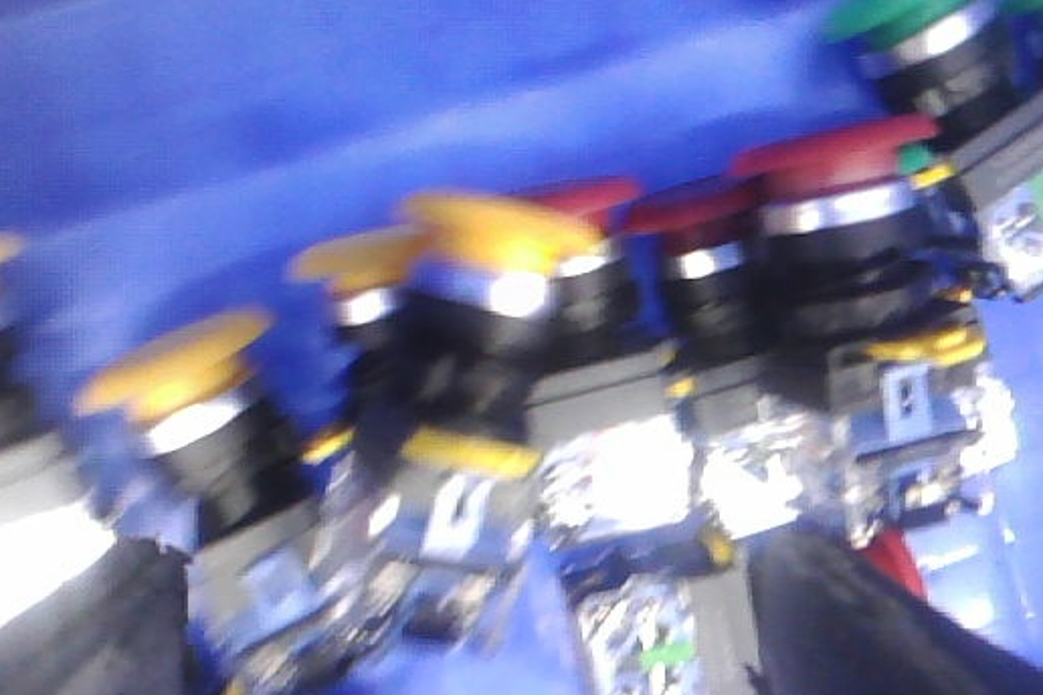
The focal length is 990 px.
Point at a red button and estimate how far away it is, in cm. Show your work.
Location: (819, 164)
Edges: (829, 130), (843, 189)
Apparent span = √((843 − 829)² + (189 − 130)²) = 61 px
Actual span ≈ 1.1 cm
Depth = focal length × actual span ÷ apparent span = 990 × 1.1 ÷ 61 = 17.9 cm
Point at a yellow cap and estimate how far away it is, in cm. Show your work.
Location: (191, 366)
Edges: (162, 338), (190, 403)
Apparent span = √((190 − 162)² + (403 − 338)²) = 71 px
Actual span ≈ 1.4 cm
Depth = focal length × actual span ÷ apparent span = 990 × 1.4 ÷ 71 = 19.5 cm
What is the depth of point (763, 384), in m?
0.22
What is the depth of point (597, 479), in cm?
22.0
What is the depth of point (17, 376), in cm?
19.8
